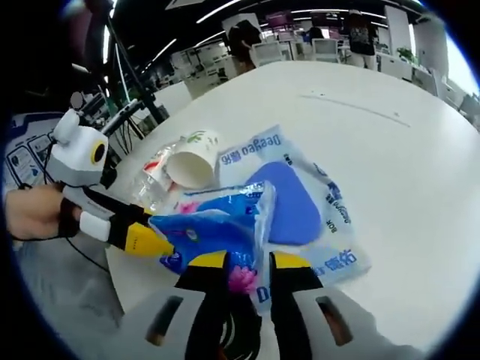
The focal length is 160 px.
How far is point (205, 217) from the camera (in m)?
0.141
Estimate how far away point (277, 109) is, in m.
0.327
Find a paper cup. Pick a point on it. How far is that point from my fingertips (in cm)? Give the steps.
Where the fingertips would meet: at (260, 247), depth ~ 12.8 cm
Paper cup: at (190, 166), depth ~ 20.3 cm
Forward = object depth - fingertip depth = 20.3 - 12.8 = 7.5 cm
Right of the fingertips ~ -8.7 cm
Down from the fingertips ~ -7.7 cm
Distance = sqrt(forward**2 + right**2 + down**2) = sqrt(7.5**2 + (-8.7)**2 + (-7.7)**2) = 13.8 cm
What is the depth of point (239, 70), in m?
2.990
